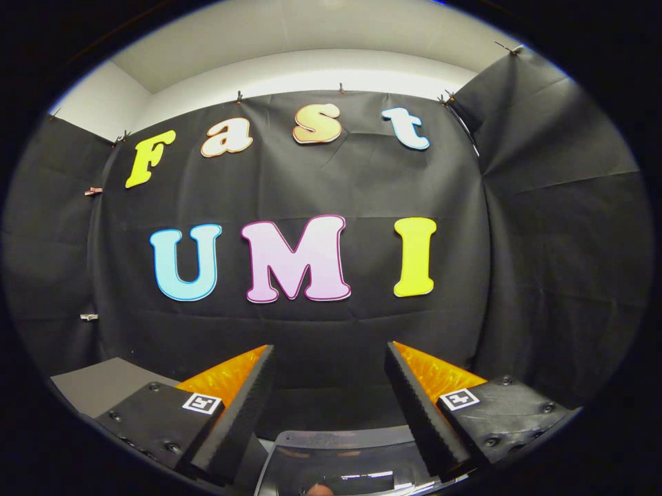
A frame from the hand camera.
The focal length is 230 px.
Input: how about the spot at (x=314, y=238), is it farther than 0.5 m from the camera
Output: yep
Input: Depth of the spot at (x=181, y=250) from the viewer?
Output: about 0.714 m
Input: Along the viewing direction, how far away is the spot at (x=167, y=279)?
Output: about 0.699 m
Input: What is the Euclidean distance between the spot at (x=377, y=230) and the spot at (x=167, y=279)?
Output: about 0.817 m
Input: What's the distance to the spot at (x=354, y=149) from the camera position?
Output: about 0.787 m
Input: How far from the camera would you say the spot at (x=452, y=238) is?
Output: about 0.765 m
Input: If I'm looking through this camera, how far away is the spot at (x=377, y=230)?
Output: about 0.755 m
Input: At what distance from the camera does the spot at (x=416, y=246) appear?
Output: about 0.753 m
